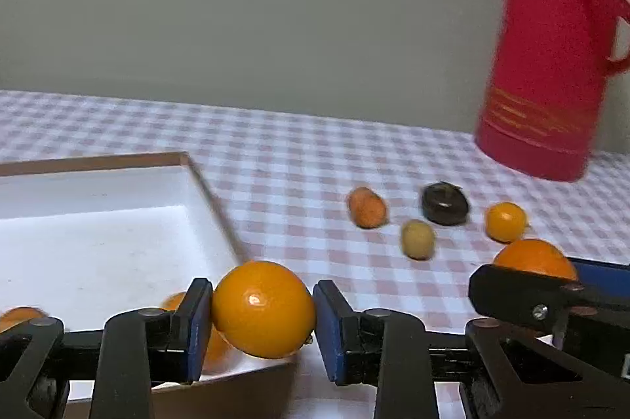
The small orange near <506, 218> stays put; if you carried the orange fruit near <262, 310> there, would you move it right or left across the image?
right
Which direction, right or left, would a robot push the small orange near <506, 218> to get it to the box near <80, 239>?
left
The gripper's maximum opening is 2 centimetres. Is the orange fruit near <262, 310> too wide to go between the fingers? Return a boolean.
true
to bring the orange fruit near <262, 310> to the box near <80, 239>, closer to camera or farther from camera?
farther
Okay, so there's the orange fruit near <262, 310>. Is the small orange near <506, 218> farther from the camera than that, or closer?
farther
